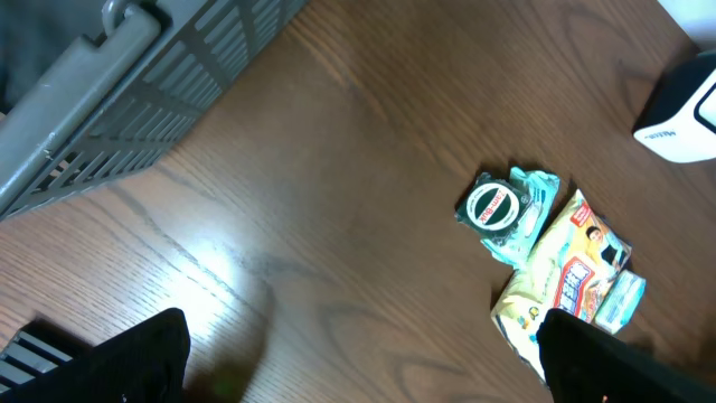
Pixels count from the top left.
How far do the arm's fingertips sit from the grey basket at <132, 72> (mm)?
118

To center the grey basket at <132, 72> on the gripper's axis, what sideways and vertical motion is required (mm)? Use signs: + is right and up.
[-80, 57]

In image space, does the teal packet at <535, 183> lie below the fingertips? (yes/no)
no

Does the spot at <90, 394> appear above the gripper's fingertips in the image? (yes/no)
no

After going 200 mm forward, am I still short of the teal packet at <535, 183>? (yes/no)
yes

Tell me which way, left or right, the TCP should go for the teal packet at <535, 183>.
right

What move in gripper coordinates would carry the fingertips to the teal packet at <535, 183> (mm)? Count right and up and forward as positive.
[203, -93, 317]

